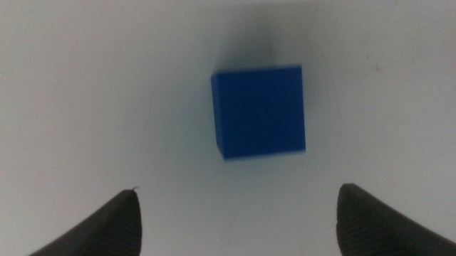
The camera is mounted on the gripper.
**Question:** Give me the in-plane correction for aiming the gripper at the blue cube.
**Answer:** Right 0.6 inches / up 0.4 inches

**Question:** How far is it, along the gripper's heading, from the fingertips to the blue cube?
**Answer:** 3.0 inches

